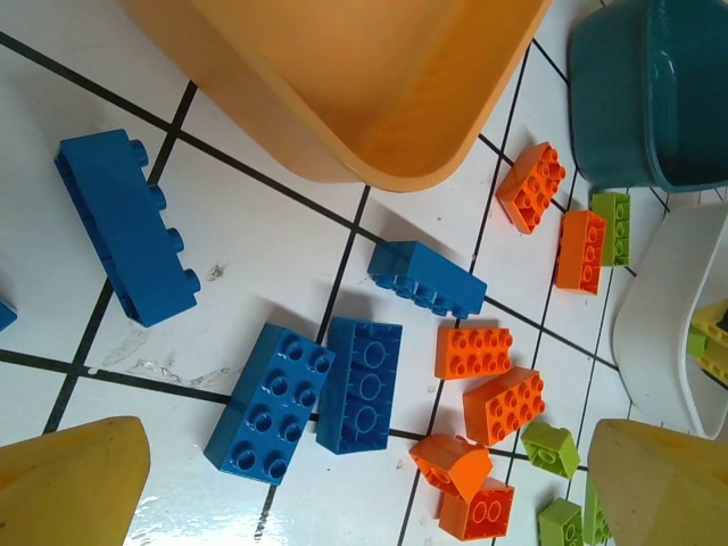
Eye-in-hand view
> Confirm or deny: the orange three-stud brick near (469, 352) is wider than 2 cm.
(a) No
(b) Yes
(b)
> From the camera, how far is the teal container?
(a) 30.8 cm
(b) 169.9 cm
(c) 54.4 cm
(d) 96.1 cm
(a)
> Give me the range from the camera to the orange tray near (375, 91).
(a) 24.4 cm
(b) 42.7 cm
(c) 131.3 cm
(d) 74.9 cm
(a)
